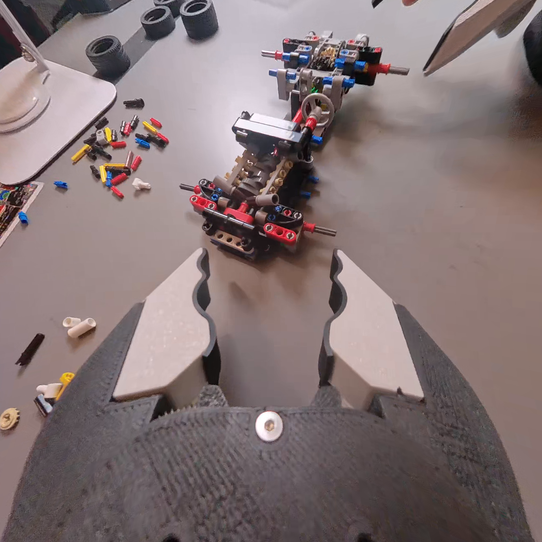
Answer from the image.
Please tell me the depth of pixel (24, 513) as seen from the camera.
Answer: Approximately 4.2 cm.
Estimate how far from the lens pixel (407, 0) is.
Answer: Approximately 18.9 cm.
Work out how far pixel (6, 167) is from the camera's viewpoint.
Answer: Approximately 24.9 cm.
Please tell me the depth of pixel (455, 360) as seen from the camera.
Answer: Approximately 13.8 cm.
Give me the range from the camera to pixel (46, 63).
Answer: Approximately 30.0 cm.
